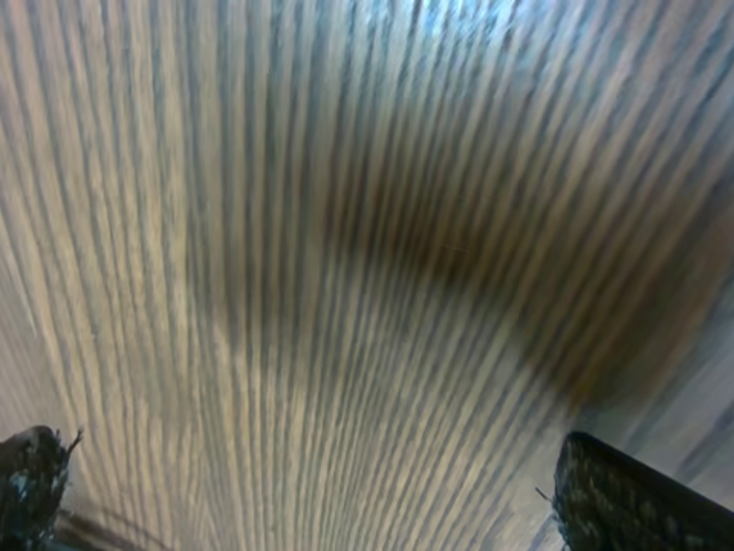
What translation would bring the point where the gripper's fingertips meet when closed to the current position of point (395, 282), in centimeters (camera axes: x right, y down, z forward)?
(1.5, -3.3, 0.8)

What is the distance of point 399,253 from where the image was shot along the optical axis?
0.098 meters

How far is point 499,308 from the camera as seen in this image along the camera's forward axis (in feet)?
0.317

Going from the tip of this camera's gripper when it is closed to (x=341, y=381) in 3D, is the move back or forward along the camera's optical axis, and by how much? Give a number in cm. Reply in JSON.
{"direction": "forward", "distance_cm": 2.9}

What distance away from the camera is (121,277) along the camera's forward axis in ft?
0.437

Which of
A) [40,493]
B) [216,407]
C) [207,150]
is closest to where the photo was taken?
[40,493]

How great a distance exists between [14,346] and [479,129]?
19.2 centimetres

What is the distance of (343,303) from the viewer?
4.32 inches

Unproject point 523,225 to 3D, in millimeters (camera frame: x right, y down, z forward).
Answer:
(26, -8, 87)

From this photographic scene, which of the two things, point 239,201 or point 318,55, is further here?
point 239,201

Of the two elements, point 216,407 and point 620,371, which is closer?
point 620,371

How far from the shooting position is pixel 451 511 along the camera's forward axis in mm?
136

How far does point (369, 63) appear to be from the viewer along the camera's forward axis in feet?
0.265

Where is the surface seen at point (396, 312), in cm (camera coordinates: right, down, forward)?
(0.6, 0.8, 10.6)

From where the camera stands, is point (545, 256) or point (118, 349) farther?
point (118, 349)

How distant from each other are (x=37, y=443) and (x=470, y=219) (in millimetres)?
84

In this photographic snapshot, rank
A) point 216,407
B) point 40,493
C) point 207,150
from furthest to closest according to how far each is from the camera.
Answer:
point 216,407 > point 207,150 > point 40,493

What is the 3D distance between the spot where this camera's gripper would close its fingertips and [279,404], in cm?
4.6

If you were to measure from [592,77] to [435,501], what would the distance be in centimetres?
11.0

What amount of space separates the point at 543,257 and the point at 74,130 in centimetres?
10.6

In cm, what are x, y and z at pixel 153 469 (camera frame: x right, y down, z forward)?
(-8.6, 7.8, 19.2)

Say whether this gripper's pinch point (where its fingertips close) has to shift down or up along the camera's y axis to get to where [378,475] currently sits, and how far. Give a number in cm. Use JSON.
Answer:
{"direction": "down", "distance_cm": 2.1}

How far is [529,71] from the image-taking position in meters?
0.074

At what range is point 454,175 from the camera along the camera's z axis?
8.6cm

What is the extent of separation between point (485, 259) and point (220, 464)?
0.125 meters

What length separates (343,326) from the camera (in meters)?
0.113

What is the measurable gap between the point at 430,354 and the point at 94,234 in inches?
3.69
